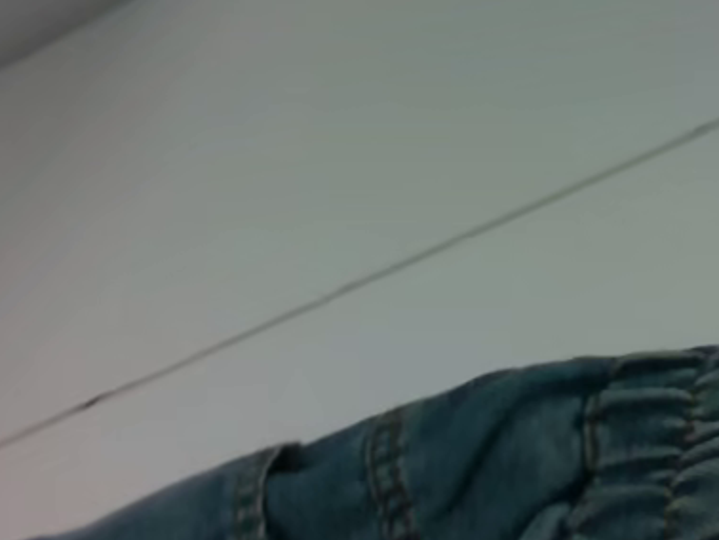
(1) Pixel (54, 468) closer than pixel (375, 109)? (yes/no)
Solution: yes
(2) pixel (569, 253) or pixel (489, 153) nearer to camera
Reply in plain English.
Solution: Out of pixel (569, 253) and pixel (489, 153), closest to the camera is pixel (569, 253).
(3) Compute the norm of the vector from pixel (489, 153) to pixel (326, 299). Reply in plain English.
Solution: The 3D distance between pixel (489, 153) and pixel (326, 299) comes to 8.6 cm.
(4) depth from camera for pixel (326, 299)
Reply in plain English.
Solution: Looking through the camera, pixel (326, 299) is about 43.0 cm away.
